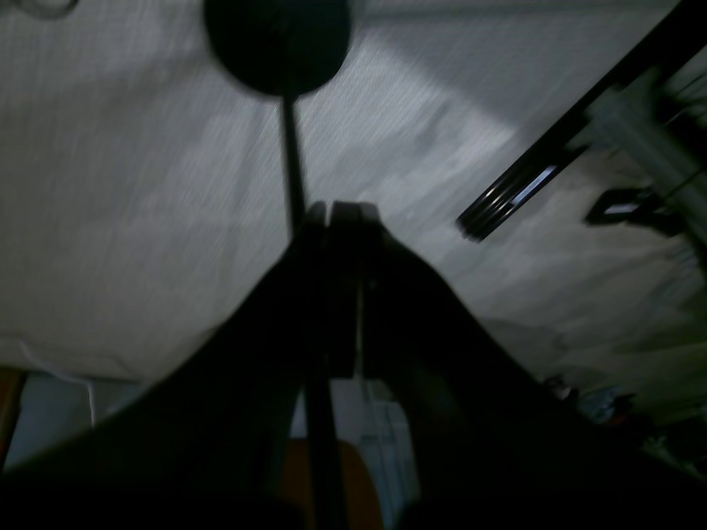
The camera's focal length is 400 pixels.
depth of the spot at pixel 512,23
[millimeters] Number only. 188
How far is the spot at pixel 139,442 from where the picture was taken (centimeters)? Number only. 4.9
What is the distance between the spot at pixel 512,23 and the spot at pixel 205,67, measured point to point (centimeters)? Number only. 14.9
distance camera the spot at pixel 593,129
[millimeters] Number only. 237
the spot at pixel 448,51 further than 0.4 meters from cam nope
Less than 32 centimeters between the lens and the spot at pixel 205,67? yep
